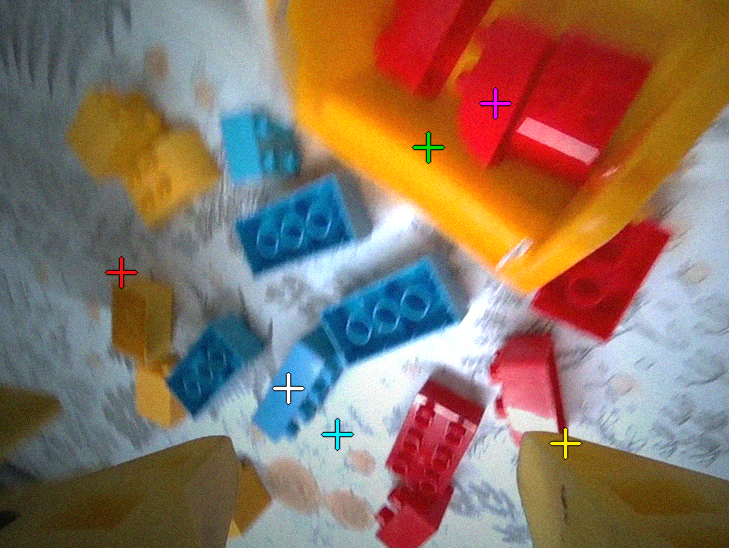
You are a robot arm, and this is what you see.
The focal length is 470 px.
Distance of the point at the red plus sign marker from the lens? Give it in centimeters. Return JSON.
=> {"value_cm": 31.8}
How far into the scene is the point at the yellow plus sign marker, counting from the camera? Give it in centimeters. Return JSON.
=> {"value_cm": 8.3}
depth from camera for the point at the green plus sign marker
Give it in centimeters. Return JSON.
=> {"value_cm": 17.1}
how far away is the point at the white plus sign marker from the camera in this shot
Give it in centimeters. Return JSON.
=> {"value_cm": 23.7}
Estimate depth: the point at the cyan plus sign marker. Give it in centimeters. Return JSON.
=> {"value_cm": 27.1}
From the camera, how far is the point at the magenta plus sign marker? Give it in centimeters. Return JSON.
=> {"value_cm": 16.3}
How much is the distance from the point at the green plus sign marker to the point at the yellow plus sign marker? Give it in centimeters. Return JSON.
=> {"value_cm": 11.8}
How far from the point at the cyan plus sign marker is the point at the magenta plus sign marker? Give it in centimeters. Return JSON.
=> {"value_cm": 19.8}
